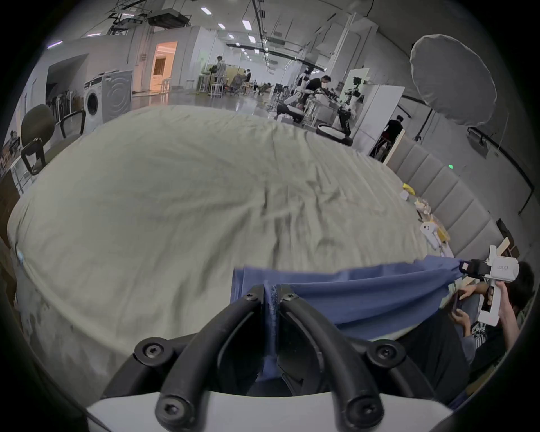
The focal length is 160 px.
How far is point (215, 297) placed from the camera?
169mm

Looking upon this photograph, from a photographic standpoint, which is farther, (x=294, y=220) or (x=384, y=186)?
(x=384, y=186)

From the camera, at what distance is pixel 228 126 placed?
58.1 cm

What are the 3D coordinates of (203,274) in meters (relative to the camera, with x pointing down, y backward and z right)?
(0.074, -0.183, -0.085)

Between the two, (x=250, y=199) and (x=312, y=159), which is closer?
(x=250, y=199)

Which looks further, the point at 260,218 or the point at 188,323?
the point at 260,218

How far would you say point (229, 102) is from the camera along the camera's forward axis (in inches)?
149.00

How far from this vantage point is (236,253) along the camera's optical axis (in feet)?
0.72

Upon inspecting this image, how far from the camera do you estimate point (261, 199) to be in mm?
309

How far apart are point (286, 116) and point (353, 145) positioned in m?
1.61

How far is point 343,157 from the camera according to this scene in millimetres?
747

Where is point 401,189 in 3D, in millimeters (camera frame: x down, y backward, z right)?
(-171, -784, 828)

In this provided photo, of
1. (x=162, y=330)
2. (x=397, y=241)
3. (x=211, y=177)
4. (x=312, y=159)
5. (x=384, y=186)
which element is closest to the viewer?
(x=162, y=330)

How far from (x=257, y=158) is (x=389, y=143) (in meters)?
4.36

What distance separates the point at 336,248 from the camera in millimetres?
278

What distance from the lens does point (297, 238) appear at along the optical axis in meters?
0.27

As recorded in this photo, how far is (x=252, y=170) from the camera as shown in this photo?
0.38 meters

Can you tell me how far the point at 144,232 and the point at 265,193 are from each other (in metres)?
0.23

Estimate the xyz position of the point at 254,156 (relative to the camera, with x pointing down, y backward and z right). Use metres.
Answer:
(-0.171, -0.434, -0.044)

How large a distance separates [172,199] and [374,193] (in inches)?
26.07

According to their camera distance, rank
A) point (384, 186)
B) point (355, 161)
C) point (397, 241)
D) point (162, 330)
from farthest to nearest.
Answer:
point (355, 161) > point (384, 186) > point (397, 241) > point (162, 330)

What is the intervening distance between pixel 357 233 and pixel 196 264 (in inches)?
12.90

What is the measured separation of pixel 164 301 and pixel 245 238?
0.477 feet
